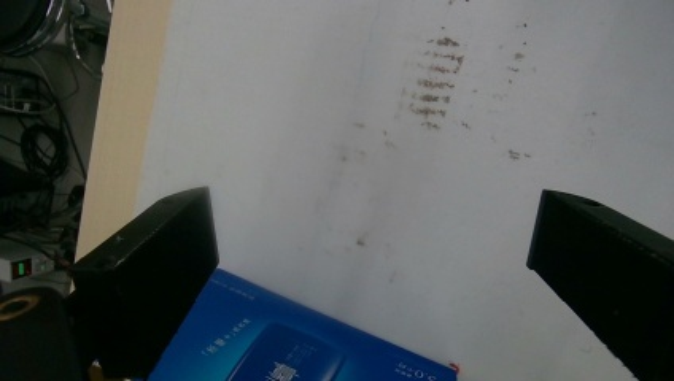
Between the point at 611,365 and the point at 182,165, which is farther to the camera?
the point at 182,165

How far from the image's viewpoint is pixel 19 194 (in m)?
1.25

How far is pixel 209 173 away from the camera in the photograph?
1.124 ft

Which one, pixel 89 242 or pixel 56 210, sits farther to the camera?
pixel 56 210

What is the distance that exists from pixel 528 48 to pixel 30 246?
1670 mm

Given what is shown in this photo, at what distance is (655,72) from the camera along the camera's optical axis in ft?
0.79

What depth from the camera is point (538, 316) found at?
0.28 meters

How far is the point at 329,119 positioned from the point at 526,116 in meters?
0.16

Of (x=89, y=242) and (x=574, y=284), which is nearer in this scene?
(x=574, y=284)

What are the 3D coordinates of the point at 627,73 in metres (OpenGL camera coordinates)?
(0.207, 0.084, -0.244)

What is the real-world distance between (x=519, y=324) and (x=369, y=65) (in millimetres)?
247

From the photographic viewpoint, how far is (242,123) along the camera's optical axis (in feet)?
1.07

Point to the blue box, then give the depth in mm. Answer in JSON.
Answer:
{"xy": [302, 340], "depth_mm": 275}

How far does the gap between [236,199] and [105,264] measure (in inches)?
11.10

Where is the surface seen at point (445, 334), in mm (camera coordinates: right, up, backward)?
(93, -123, -295)

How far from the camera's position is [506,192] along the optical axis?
0.893 ft

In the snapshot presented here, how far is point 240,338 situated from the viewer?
0.26 m

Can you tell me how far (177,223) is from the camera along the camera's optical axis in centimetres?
8.0
